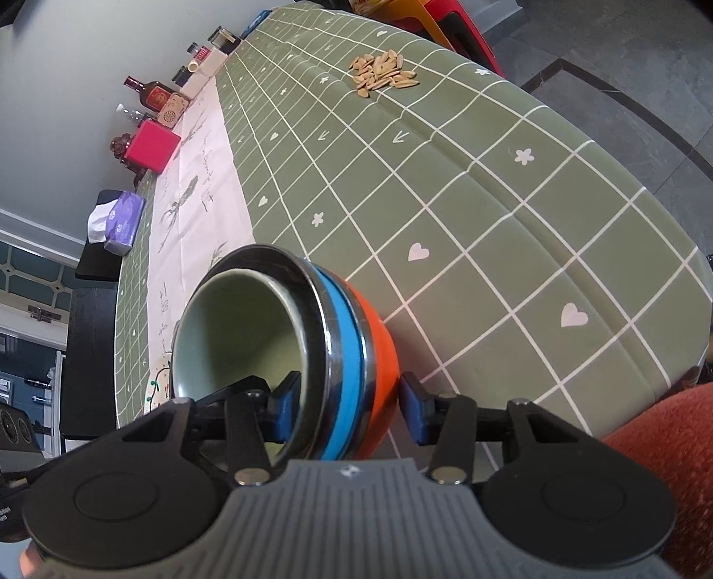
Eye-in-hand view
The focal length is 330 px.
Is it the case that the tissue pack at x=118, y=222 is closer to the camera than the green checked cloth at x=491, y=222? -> No
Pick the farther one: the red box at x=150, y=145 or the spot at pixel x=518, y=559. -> The red box at x=150, y=145
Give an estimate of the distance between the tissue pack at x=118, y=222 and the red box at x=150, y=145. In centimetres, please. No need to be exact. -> About 23 cm
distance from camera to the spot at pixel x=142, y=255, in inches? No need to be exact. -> About 25 in
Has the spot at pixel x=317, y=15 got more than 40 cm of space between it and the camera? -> Yes
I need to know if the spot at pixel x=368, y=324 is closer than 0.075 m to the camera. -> No
